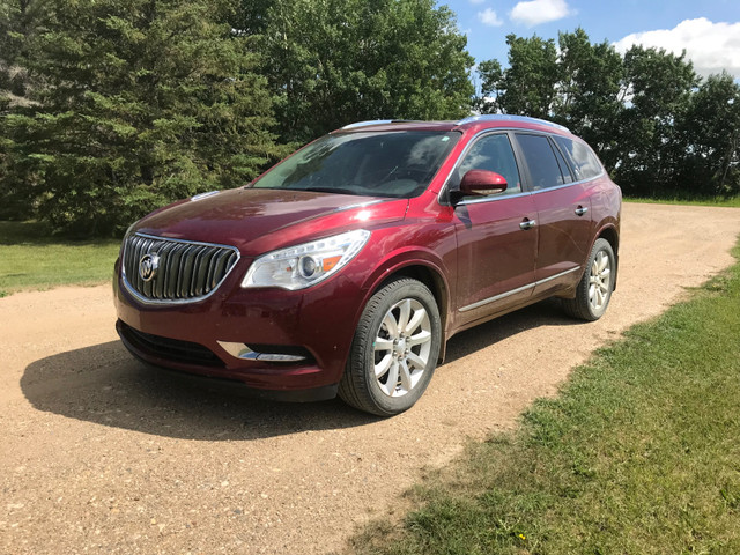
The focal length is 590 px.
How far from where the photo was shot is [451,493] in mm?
2875

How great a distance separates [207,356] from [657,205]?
3010 centimetres

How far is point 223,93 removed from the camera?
65.1 ft

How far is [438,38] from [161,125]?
2189cm

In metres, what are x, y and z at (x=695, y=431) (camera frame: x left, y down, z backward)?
(-1.94, 0.92, -3.53)

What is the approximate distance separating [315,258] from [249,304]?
438 millimetres

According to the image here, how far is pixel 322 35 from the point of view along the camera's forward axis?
3075 cm

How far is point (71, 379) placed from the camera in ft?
14.0

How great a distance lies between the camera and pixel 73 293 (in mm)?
7785

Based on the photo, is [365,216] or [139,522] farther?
[365,216]

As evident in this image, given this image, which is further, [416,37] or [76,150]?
[416,37]

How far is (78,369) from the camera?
4.49m

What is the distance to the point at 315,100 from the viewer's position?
31625 mm

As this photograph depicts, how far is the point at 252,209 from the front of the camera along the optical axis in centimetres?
375

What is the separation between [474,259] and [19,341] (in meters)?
4.07

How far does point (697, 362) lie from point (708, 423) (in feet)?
4.14

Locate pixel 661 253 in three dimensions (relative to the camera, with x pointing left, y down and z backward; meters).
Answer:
(-5.70, -0.46, -11.59)

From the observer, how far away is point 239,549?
96.9 inches

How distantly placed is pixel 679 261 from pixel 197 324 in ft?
31.7

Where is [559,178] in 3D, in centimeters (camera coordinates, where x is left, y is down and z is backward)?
(-175, -91, -549)

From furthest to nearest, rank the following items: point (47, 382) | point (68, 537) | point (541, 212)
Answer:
point (541, 212), point (47, 382), point (68, 537)

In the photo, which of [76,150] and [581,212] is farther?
[76,150]

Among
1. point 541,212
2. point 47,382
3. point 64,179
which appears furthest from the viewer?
point 64,179
